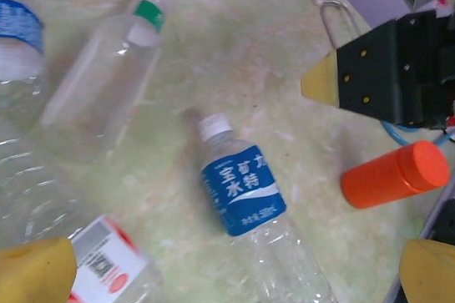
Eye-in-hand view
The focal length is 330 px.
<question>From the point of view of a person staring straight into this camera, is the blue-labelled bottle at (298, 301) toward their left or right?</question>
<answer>left</answer>
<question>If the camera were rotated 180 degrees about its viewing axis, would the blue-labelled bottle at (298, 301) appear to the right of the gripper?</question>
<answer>no</answer>
